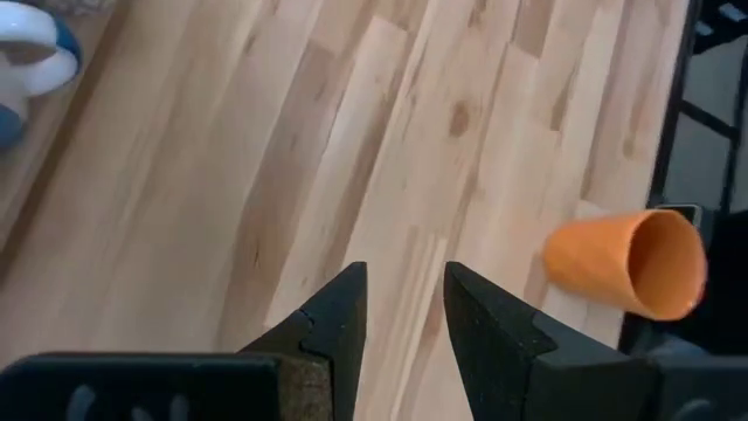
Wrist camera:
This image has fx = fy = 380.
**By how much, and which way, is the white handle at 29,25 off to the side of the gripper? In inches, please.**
6.0 in left, approximately.

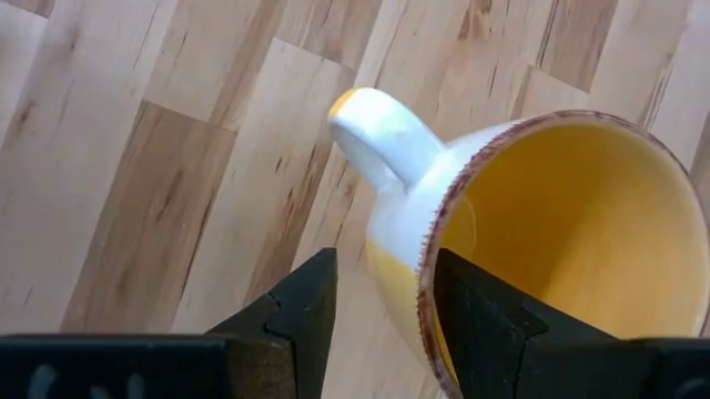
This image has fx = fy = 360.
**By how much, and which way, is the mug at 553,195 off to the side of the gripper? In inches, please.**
2.3 in right, approximately.

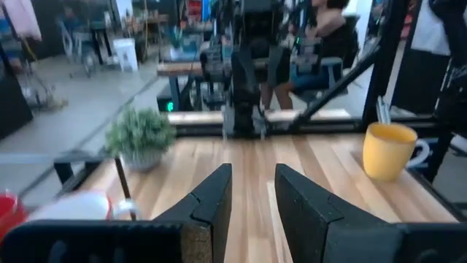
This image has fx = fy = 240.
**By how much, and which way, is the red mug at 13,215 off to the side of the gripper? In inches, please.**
9.9 in left, approximately.

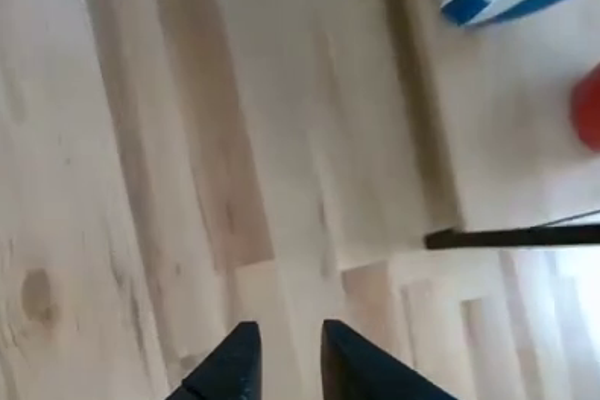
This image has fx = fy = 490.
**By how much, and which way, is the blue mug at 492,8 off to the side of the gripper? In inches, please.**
4.6 in right, approximately.

